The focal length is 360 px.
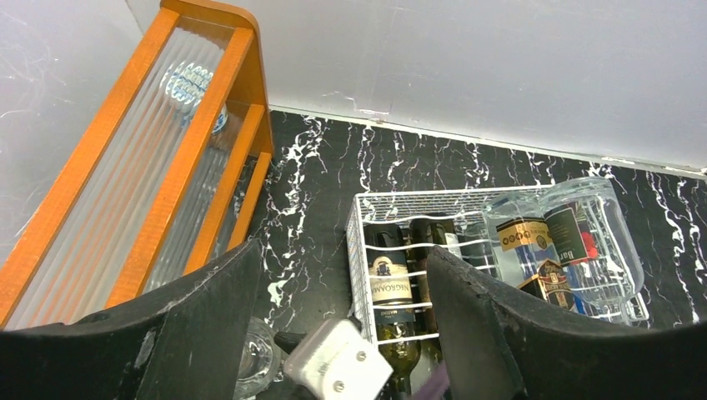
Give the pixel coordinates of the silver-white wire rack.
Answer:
(367, 204)

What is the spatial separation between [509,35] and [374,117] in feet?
0.910

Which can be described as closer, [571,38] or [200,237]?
[200,237]

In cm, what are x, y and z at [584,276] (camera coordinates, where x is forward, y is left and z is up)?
(45.9, -30.5, -9.3)

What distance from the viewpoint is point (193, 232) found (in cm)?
45.0

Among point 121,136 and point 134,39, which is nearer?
point 121,136

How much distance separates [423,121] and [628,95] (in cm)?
35.0

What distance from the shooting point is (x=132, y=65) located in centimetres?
36.6

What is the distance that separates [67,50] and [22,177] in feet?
0.556

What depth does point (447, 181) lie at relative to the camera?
0.690 meters

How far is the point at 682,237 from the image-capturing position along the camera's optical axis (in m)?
0.693

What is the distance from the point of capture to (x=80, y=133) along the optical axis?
49.8cm

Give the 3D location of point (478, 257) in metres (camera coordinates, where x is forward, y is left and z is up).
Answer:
(0.549, -0.201, -0.083)

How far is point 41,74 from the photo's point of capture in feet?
1.381

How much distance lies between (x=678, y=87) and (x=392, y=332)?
61.7cm

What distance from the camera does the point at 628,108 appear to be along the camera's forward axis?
0.643m

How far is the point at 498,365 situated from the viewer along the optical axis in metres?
0.079

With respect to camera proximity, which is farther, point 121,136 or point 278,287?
point 278,287
